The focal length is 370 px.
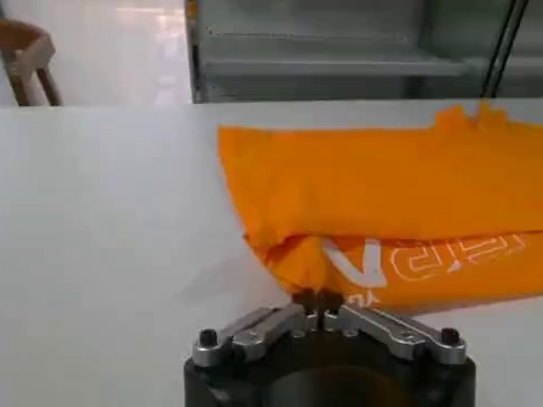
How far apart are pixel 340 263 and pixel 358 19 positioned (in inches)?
56.09

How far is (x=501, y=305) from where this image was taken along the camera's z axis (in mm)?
246

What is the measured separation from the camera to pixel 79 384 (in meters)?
0.198

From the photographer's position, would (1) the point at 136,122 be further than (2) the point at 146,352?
Yes

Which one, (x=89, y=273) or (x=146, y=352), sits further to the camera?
(x=89, y=273)

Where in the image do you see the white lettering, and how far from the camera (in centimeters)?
(416,260), 27.9 centimeters

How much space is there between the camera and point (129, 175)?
1.257 ft

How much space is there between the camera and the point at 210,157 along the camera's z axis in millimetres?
423

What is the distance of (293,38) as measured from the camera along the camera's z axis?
4.642 feet

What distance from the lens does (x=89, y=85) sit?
1.611m

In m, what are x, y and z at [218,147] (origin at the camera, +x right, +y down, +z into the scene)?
(-0.062, -0.066, 0.439)

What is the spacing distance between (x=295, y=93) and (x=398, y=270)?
133.1cm

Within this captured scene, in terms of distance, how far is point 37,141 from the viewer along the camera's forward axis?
0.444m

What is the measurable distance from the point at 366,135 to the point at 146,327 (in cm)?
36.4

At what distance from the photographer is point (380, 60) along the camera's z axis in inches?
47.40

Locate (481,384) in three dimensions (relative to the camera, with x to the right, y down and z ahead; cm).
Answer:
(12.0, 10.4, 19.9)

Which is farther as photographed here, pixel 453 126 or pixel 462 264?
pixel 453 126

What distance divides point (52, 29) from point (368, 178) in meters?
1.597
